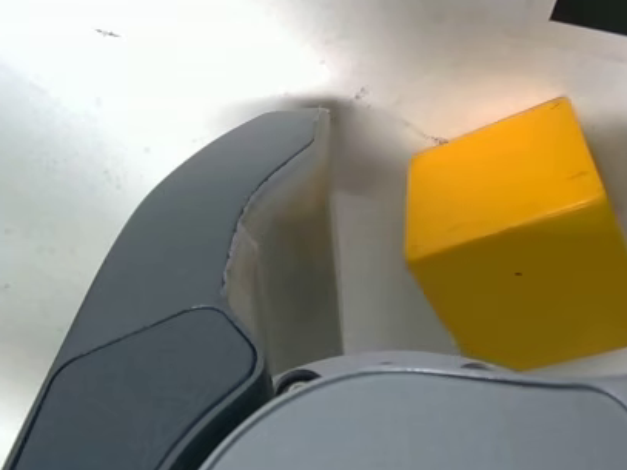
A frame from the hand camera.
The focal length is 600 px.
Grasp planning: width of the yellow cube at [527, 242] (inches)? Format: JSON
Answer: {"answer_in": 1.5}
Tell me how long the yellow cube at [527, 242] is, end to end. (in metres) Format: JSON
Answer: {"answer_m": 0.055}
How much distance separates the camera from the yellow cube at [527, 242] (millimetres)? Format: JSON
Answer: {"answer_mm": 114}
